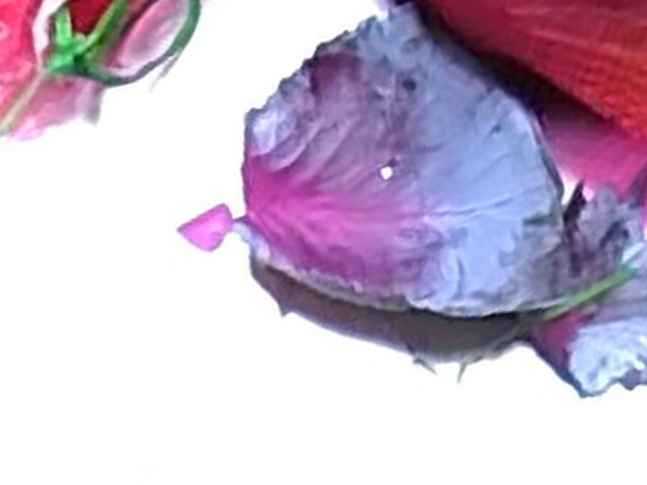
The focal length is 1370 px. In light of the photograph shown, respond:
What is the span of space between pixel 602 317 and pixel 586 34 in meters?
0.126

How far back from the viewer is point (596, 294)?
0.566m

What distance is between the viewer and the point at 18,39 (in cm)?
51.7

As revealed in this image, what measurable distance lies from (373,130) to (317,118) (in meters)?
0.025

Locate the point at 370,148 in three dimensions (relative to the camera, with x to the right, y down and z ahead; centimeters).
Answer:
(2.0, -4.0, 58.3)

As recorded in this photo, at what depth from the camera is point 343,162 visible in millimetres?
582

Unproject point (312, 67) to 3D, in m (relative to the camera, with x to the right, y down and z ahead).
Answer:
(-0.005, -0.073, 0.577)

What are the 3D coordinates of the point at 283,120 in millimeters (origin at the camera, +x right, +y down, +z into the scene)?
(-16, -51, 573)

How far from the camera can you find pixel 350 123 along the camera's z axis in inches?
22.93

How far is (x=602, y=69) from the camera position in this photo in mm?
511

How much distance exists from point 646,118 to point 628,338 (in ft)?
0.322

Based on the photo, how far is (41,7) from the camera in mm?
518

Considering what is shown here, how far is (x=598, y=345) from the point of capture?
56.0 cm

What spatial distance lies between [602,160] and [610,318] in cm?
6.7

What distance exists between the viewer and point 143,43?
0.592 m

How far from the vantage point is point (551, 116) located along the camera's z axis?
58.2cm
